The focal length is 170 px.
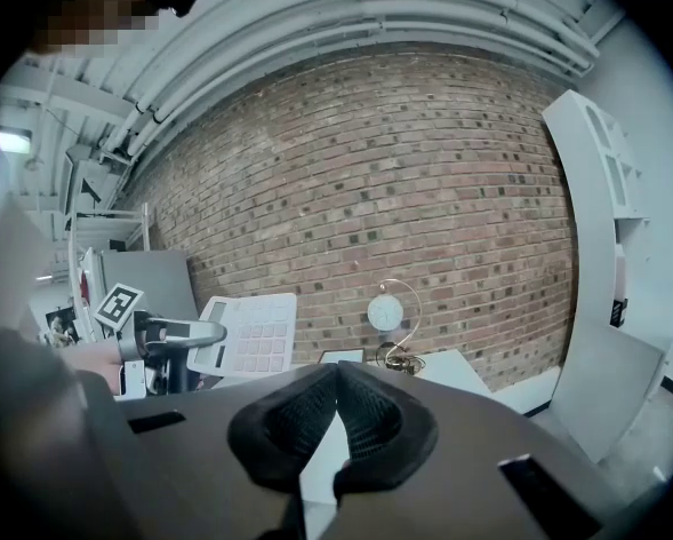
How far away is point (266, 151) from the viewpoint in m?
0.774

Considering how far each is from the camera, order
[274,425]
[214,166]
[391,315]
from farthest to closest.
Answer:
[214,166]
[391,315]
[274,425]

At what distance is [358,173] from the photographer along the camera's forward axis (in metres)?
0.704

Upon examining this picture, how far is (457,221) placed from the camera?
643mm

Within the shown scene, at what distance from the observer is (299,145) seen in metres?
0.739

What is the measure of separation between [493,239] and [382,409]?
90.4 cm

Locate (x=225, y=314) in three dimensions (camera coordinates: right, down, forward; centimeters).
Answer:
(-16.4, 6.4, 22.6)

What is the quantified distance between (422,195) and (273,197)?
0.685 meters

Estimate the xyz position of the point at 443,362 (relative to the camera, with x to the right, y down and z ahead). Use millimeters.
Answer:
(468, 399, 623)

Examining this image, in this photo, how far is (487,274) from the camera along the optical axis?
24.93 inches

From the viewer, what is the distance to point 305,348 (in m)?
0.838

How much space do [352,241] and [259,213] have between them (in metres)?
0.489

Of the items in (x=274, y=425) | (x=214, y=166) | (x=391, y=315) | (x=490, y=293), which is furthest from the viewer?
(x=214, y=166)

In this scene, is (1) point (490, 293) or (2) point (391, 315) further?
(1) point (490, 293)

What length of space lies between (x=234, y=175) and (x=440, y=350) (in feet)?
4.625

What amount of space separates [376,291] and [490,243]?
57.3 centimetres

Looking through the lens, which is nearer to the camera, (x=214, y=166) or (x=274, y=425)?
(x=274, y=425)

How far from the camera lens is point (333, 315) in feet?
2.595

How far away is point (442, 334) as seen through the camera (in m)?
0.698

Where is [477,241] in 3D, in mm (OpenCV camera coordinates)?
(617, -128, 632)

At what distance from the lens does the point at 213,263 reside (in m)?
0.906

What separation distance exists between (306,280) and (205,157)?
3.518 feet

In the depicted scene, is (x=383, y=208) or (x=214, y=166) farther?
(x=214, y=166)
